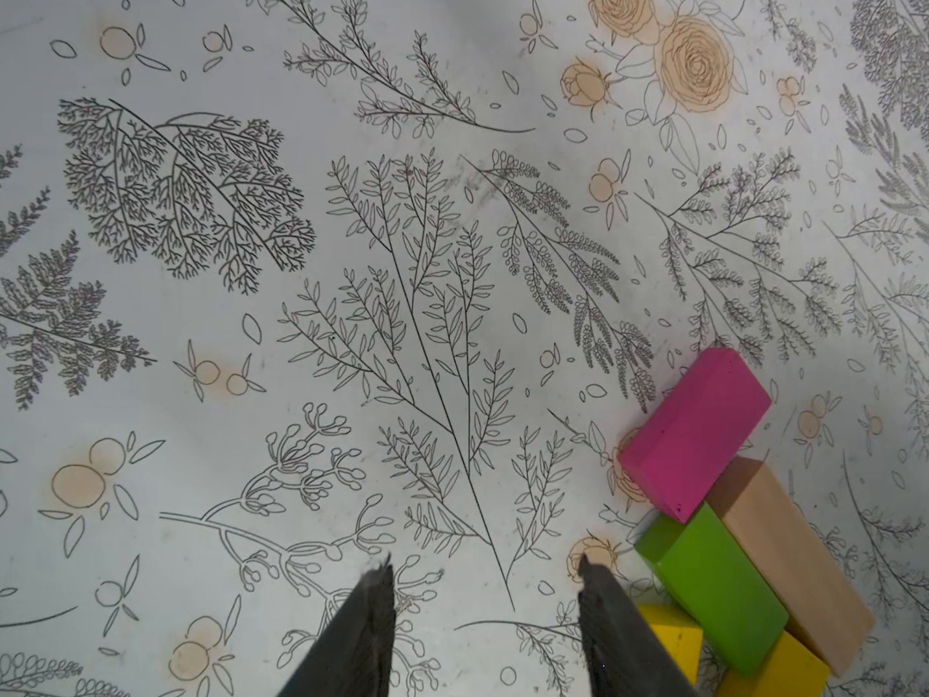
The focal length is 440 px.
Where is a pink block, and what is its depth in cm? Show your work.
Position in the image: (676, 455)
Edge pixels: (647, 495), (748, 368)
Span in the image = √((748 - 647)² + (495 - 368)²) = 162 px
Physical span ≈ 6.2 cm
Depth = focal length × physical span / span in the image = 440 × 6.2 / 162 = 16.8 cm
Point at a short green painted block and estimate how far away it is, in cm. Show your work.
Position in the image: (711, 579)
Edge pixels: (663, 515), (767, 652)
Span in the image = √((767 - 663)² + (652 - 515)²) = 172 px
Physical span ≈ 6.7 cm
Depth = focal length × physical span / span in the image = 440 × 6.7 / 172 = 17.1 cm
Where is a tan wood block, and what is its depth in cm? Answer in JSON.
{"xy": [763, 520], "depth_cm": 17.4}
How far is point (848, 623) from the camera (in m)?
0.184
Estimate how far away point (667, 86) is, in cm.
18.4
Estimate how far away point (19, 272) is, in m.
0.123
